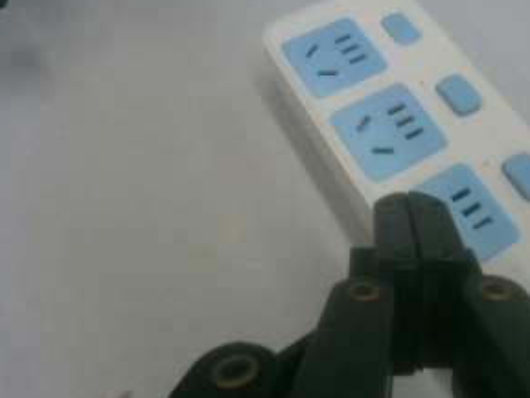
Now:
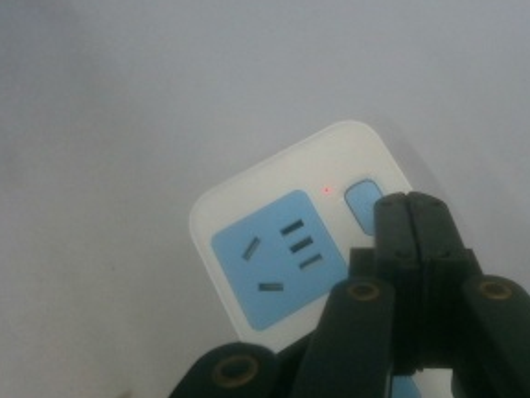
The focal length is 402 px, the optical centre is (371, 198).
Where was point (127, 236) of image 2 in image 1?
[200, 81]
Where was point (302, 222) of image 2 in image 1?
[350, 35]
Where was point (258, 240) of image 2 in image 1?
[317, 46]
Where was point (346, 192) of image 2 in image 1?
[383, 20]
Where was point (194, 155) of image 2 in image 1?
[254, 29]
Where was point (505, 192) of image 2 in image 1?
[502, 55]
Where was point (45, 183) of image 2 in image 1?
[134, 46]
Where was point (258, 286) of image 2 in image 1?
[318, 73]
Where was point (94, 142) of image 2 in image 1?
[174, 20]
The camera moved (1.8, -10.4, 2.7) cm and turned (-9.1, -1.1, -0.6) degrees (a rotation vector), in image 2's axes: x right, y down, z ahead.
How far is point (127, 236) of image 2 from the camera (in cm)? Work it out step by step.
Same point in image 1: (200, 81)
Lens distortion: small
With the camera's turn undone = (200, 81) rotated by (9.1, 1.1, 0.6) degrees = (200, 7)
Disparity in y = 7 − 236 = -229 px
Pixels from centre = 7 − 198 = -191 px
Depth = (focal length × move down − pixels from centre × move ahead) / disparity = (402 × (-10.4) − (-191) × 2.7) / (-229) = (-4180.8 − (-515.7)) / (-229) = -3665.1 / (-229) = 16.0 cm
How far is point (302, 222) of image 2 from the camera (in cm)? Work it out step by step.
Same point in image 1: (350, 35)
Lens distortion: small
With the camera's turn undone = (350, 35) rotated by (9.1, 1.1, 0.6) degrees = (359, -45)
Disparity in y = -45 − 222 = -267 px
Pixels from centre = -45 − 198 = -243 px
Depth = (focal length × move down − pixels from centre × move ahead) / disparity = (402 × (-10.4) − (-243) × 2.7) / (-267) = (-4180.8 − (-656.1)) / (-267) = -3524.7 / (-267) = 13.2 cm
